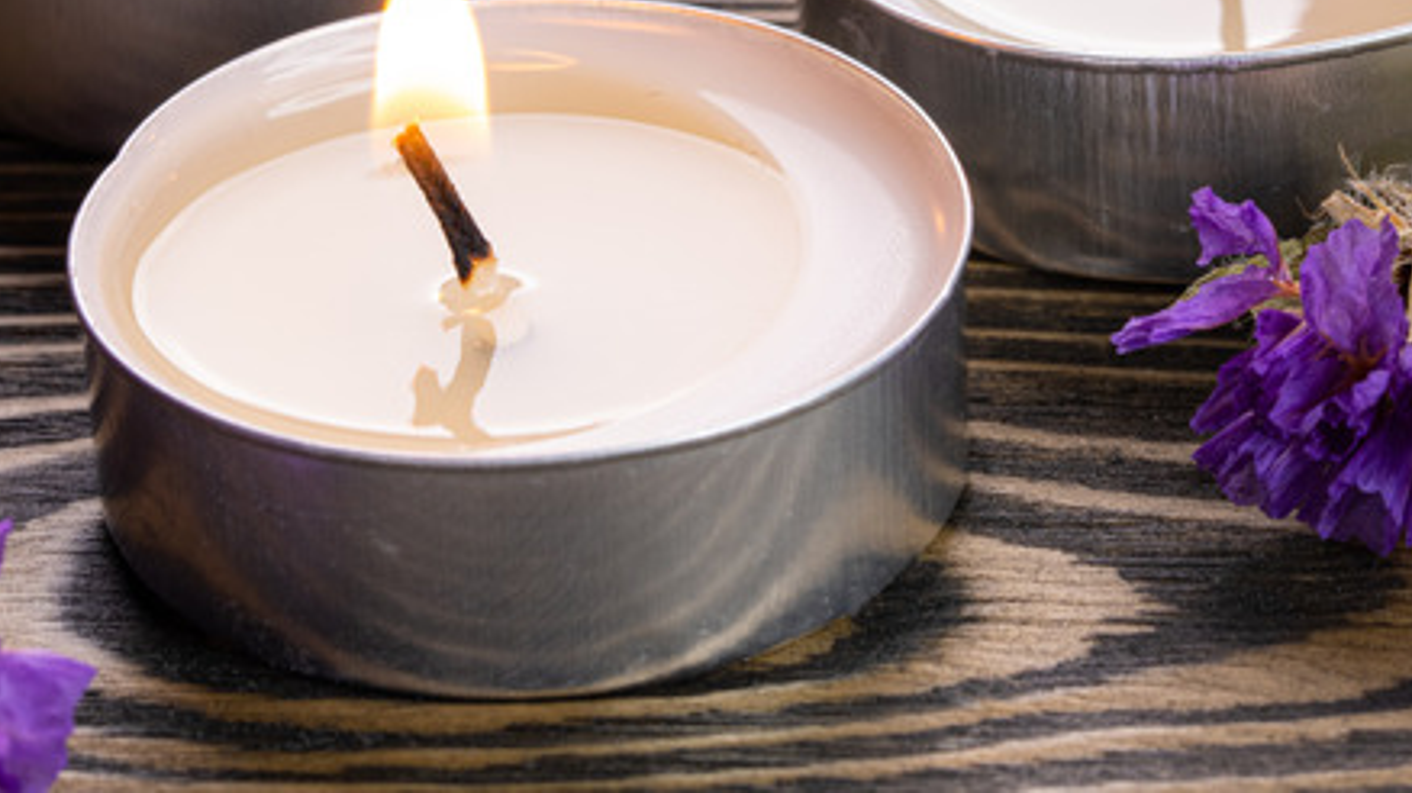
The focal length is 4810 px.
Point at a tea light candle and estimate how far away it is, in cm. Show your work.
Position in the image: (556, 404)
Edges: (91, 391), (955, 314)
Size in pixels = √((955 − 91)² + (391 − 314)²) = 867 px
True size ≈ 3.8 cm
Depth = focal length × true size ÷ size in pixels = 4810 × 3.8 ÷ 867 = 21.1 cm
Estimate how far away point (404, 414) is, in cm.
20.7
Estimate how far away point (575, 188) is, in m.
0.223
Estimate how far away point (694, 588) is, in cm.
20.2
